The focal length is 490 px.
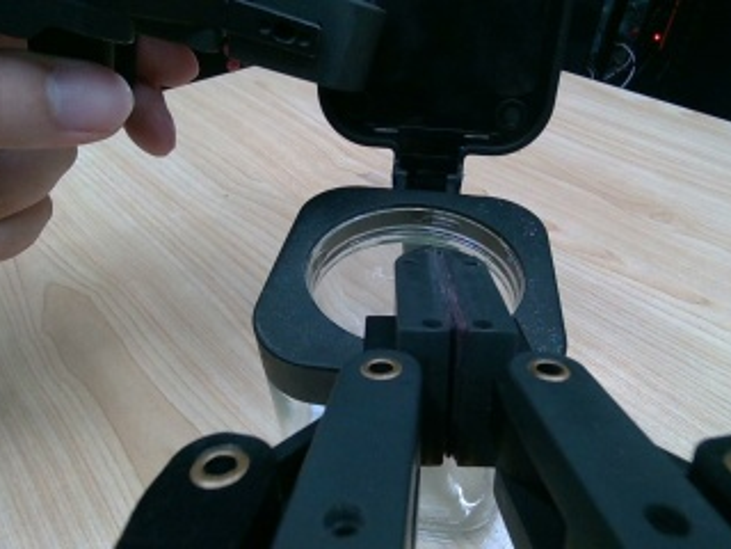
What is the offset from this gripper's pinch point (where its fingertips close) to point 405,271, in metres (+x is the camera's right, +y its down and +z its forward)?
(-0.006, -0.004, -0.013)

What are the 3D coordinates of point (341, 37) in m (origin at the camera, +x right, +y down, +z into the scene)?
(-0.006, -0.062, 0.130)

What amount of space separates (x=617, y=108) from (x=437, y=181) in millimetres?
327

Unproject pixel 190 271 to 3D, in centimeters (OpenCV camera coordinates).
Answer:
(-8.8, -0.2, 25.4)

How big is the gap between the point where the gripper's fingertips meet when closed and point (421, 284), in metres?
0.019

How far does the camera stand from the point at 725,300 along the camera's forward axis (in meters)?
0.233

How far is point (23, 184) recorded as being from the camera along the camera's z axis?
0.149 m

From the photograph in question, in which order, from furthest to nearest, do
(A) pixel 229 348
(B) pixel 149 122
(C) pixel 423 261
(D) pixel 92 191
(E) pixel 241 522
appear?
(D) pixel 92 191, (A) pixel 229 348, (B) pixel 149 122, (C) pixel 423 261, (E) pixel 241 522

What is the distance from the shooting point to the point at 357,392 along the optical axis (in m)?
0.067

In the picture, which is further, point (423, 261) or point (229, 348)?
point (229, 348)

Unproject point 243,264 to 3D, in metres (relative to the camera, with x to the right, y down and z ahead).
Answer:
(-0.063, -0.005, 0.258)

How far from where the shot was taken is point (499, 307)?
0.270ft

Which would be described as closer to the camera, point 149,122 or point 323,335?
point 323,335

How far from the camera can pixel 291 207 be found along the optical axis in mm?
296

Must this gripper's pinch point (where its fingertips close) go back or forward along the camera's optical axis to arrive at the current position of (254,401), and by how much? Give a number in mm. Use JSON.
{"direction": "forward", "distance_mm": 86}

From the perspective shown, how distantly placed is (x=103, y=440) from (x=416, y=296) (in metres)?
0.153

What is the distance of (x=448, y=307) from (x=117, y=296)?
0.204 m

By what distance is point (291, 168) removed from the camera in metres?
0.330

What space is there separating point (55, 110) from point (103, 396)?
0.121m

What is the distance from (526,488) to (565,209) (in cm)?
25.5

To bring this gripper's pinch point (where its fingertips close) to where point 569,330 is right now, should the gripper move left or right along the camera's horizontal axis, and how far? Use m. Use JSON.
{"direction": "right", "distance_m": 0.079}

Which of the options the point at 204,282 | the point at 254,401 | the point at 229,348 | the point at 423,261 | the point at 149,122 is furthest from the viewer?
the point at 204,282

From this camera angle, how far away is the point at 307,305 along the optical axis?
119 mm

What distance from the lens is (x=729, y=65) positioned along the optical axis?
1.357m

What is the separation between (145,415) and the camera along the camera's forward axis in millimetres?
191

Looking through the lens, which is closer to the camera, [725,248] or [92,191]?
[725,248]

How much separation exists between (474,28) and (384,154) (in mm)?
207
